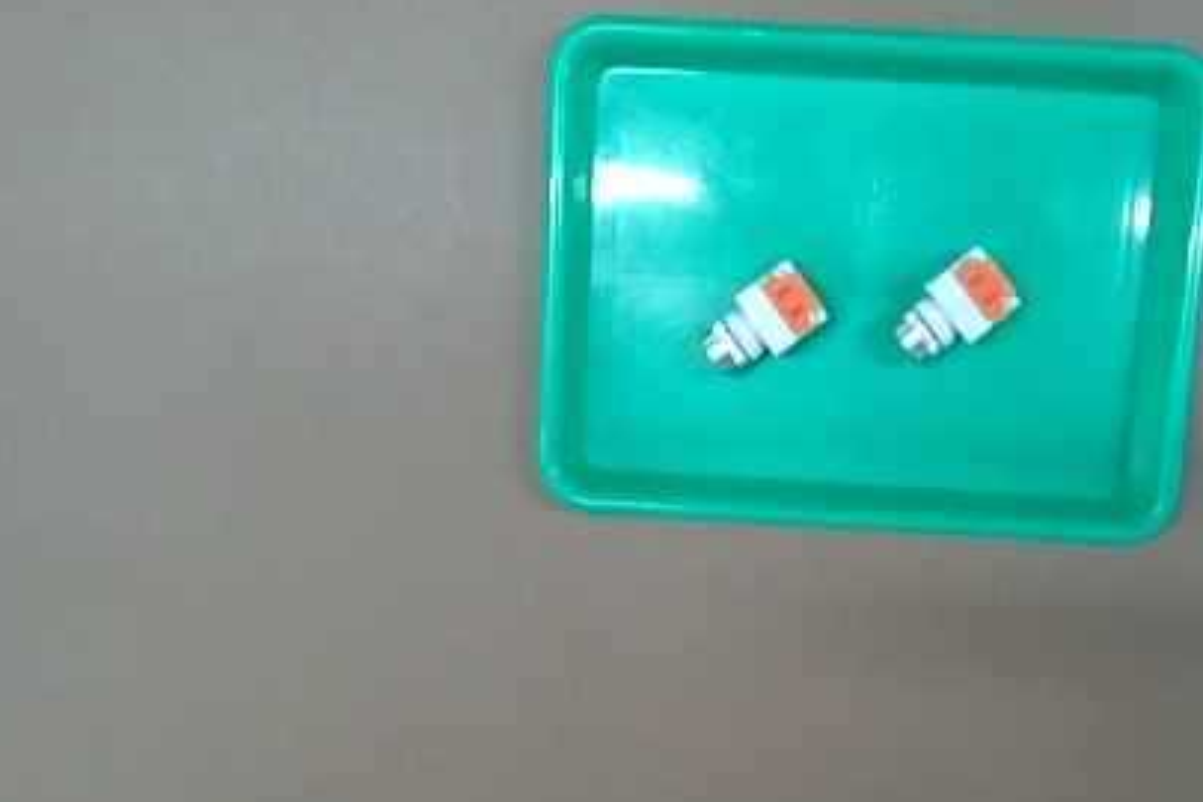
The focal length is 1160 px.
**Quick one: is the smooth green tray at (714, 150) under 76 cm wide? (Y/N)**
Y.

